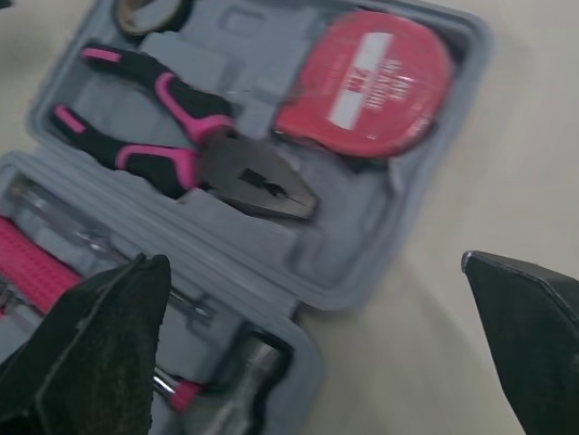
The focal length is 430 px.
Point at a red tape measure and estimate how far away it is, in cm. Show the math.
Position in the image: (373, 79)
Edge pixels: (338, 152), (404, 19)
Size in pixels = sqrt((404 - 338)**2 + (152 - 19)**2) = 148 px
Physical size ~ 6.2 cm
Distance from the camera = focal length * physical size / size in pixels = 430 * 6.2 / 148 = 18.0 cm
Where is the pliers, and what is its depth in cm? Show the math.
Position in the image: (234, 166)
Edge pixels: (166, 195), (215, 95)
Size in pixels = sqrt((215 - 166)**2 + (195 - 95)**2) = 111 px
Physical size ~ 5.1 cm
Distance from the camera = focal length * physical size / size in pixels = 430 * 5.1 / 111 = 19.8 cm
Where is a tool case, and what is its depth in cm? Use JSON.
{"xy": [253, 269], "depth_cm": 16.3}
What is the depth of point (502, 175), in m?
0.164
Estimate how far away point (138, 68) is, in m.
0.213
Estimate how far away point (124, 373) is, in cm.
7.0
